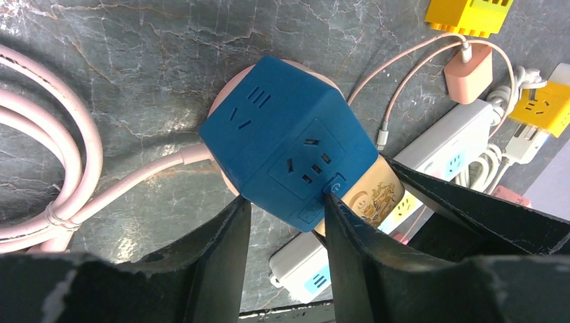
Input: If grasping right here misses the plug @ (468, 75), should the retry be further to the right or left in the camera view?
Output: right
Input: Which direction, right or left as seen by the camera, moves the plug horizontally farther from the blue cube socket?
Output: right
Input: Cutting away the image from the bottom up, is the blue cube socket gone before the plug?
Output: yes
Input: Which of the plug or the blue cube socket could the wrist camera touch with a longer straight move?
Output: the plug
